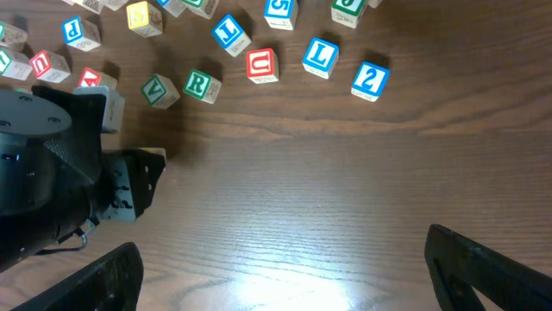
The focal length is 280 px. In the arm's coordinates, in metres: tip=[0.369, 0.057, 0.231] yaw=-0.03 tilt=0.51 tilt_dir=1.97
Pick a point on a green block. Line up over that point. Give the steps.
Green block: pixel (198, 82)
Going straight down, the gripper lands at: (319, 190)
Error right in the picture ≈ -0.139 m
Error up in the picture ≈ 0.126 m
Picture right, in the arm's axes = (cos(yaw), sin(yaw)) = (cos(-0.03), sin(-0.03)) = (1.000, -0.030)
Picture up, in the arm's axes = (-sin(yaw), cos(yaw)) = (0.030, 1.000)
Move = error right × picture right + error up × picture up = -0.139 × (1.000, -0.030) + 0.126 × (0.030, 1.000) = (-0.135, 0.130) m
New position = tip + move = (0.369, 0.057) + (-0.135, 0.130) = (0.234, 0.187) m
Length of the move = √((-0.135)² + 0.130²) = 0.187 m
Lined up before the move (within 0.02 m)? 0.187 ≥ 0.02, so no
